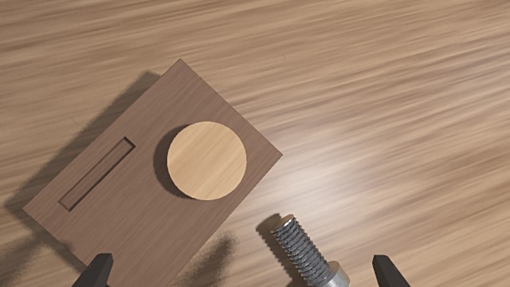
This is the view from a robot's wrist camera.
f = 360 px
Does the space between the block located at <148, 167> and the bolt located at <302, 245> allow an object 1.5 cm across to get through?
Yes.
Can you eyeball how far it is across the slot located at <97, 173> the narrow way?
0.8 cm.
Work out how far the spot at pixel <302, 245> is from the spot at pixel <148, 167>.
11.0 cm.
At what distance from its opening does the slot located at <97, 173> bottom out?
0.5 cm.
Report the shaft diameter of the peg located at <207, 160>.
4.1 cm.
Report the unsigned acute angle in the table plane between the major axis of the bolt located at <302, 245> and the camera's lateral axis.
54°.
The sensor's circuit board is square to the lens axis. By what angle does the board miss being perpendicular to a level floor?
77°.
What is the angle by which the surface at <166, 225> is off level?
0°.
